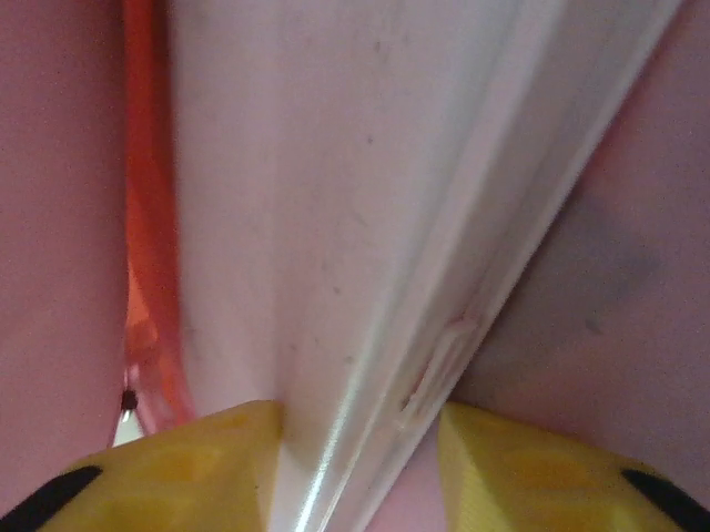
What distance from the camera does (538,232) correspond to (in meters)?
0.061

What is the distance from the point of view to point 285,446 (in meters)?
0.100

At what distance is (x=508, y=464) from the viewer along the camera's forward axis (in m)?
0.067

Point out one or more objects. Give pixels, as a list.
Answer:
- blurred pale case [322, 200]

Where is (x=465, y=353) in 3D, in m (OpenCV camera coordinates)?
(0.019, 0.014, 0.072)

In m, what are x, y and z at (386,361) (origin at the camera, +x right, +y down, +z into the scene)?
(0.005, 0.015, 0.067)

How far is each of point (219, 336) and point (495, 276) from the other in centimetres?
8.1

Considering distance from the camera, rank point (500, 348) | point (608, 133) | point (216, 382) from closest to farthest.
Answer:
point (608, 133) → point (500, 348) → point (216, 382)

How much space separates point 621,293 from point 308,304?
49mm

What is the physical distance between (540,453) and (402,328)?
3.3cm

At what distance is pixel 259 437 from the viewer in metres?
0.077

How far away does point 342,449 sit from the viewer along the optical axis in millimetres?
82

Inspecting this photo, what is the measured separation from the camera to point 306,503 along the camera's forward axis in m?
0.098

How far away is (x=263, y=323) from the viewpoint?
3.70 inches

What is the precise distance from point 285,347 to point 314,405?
0.013 metres

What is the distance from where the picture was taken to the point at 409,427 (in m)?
0.083

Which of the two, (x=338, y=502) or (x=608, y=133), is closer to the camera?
(x=608, y=133)

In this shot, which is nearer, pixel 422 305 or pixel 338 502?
pixel 422 305
